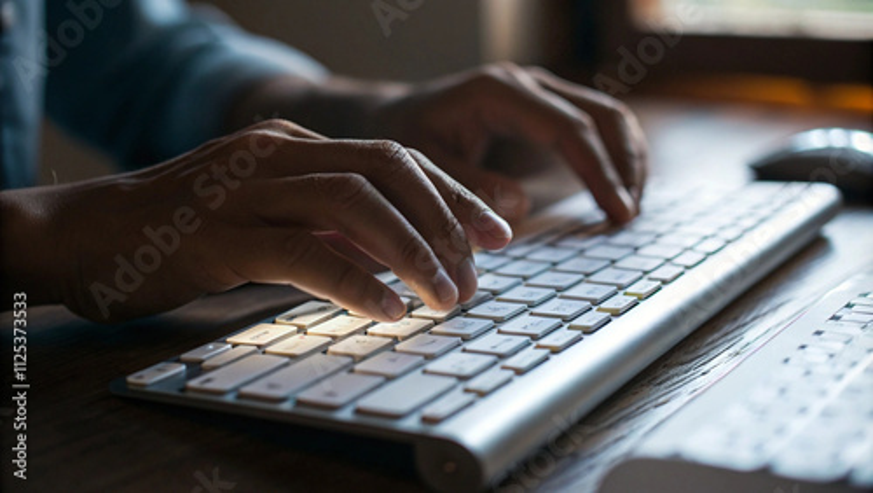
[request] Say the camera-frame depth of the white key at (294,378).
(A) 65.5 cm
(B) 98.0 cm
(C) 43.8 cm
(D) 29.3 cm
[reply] C
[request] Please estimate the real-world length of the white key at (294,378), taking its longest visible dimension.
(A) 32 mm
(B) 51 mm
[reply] A
